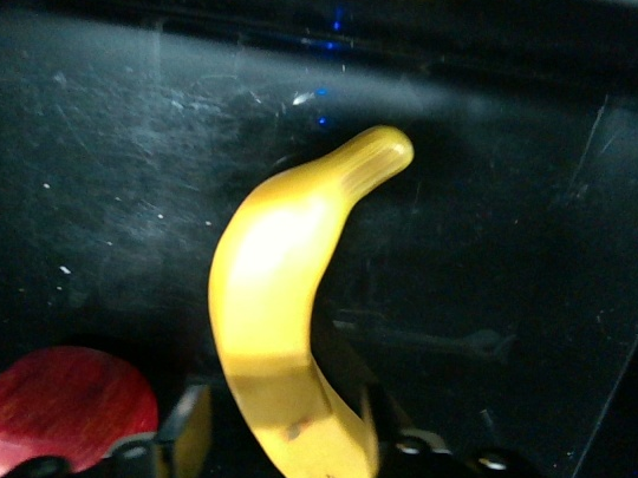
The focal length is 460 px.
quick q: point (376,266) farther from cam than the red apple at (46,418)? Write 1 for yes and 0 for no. 1
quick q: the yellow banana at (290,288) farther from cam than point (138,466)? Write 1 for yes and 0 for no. 1
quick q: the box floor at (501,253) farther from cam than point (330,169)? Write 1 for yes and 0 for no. 1
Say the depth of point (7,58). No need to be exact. 16 cm, roughly.
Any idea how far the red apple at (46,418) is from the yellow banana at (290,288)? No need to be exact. Roughly 9 cm.
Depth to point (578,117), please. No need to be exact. Its depth is about 16 cm.
